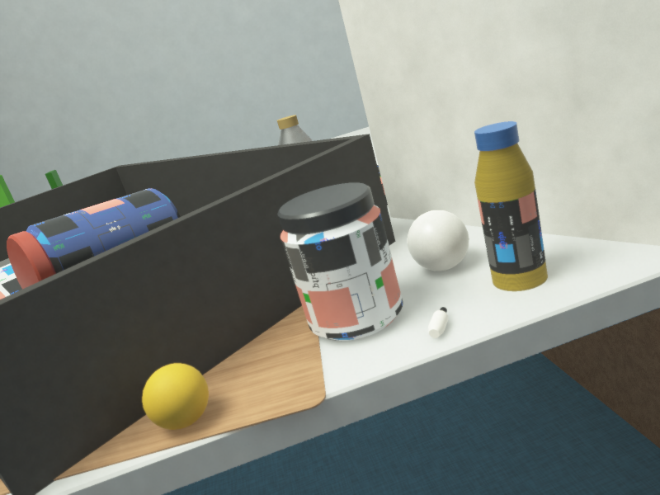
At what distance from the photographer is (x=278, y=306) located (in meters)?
0.469

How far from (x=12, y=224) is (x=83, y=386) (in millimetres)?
604

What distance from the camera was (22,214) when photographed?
849 millimetres

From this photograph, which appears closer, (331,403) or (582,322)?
(331,403)

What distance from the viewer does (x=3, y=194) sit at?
1949mm

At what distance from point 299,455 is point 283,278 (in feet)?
3.613

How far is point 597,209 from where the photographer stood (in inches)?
17.54

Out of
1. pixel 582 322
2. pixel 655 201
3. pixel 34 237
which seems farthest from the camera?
pixel 34 237

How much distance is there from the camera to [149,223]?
522mm

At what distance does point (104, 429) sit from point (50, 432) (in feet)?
0.114

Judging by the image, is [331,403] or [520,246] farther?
[520,246]

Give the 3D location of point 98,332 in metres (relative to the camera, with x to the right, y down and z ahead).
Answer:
(-0.156, 0.058, 0.359)

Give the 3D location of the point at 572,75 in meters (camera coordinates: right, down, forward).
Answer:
(0.189, -0.134, 0.416)

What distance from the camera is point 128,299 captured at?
0.373 m

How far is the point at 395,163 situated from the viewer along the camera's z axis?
0.615 meters

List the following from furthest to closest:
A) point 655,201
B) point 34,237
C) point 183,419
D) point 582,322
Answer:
point 34,237 → point 655,201 → point 582,322 → point 183,419

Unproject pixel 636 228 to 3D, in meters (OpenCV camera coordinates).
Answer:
(0.246, -0.015, 0.427)

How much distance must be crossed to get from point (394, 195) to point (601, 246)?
25.3cm

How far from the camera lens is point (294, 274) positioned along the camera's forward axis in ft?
1.326

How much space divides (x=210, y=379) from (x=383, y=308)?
0.143 meters

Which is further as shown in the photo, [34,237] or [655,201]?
[34,237]

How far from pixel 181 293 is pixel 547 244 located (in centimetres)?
31.5

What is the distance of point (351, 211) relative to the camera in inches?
14.76
